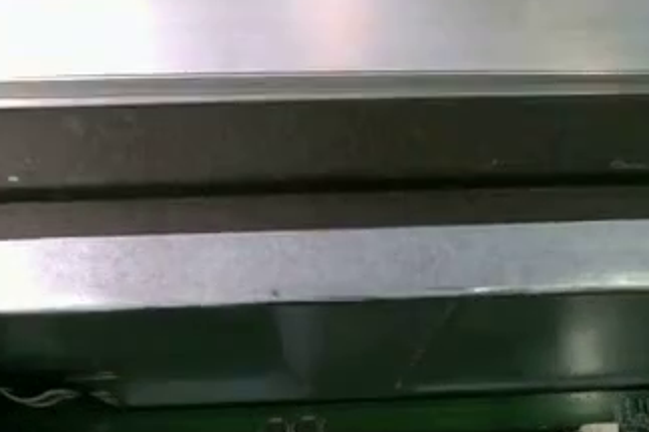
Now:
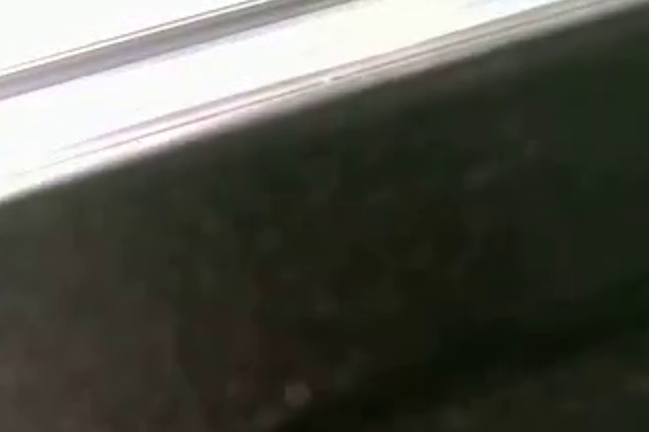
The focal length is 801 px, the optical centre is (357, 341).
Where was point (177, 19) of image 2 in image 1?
[408, 71]
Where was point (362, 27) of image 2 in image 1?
hidden
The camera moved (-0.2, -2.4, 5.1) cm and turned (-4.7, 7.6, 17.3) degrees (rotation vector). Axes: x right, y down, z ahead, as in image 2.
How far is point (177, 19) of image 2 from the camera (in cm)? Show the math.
Same point in image 1: (408, 71)
Lens distortion: small
Corrected for the turn = (408, 71) rotated by (4.7, -7.6, -17.3) degrees = (207, 7)
Disparity in x = 207 - 177 = 30 px
Pixels from centre = 207 - 357 = -150 px
Depth = (focal length * move right - pixels from centre * move ahead) / disparity = (801 * (-0.2) - (-150) * 5.1) / 30 = (-160.2 - (-765)) / 30 = 604.8 / 30 = 20.2 cm
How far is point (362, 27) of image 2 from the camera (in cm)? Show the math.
Same point in image 1: hidden, so can't triangulate
Estimated depth ~ 20.3 cm
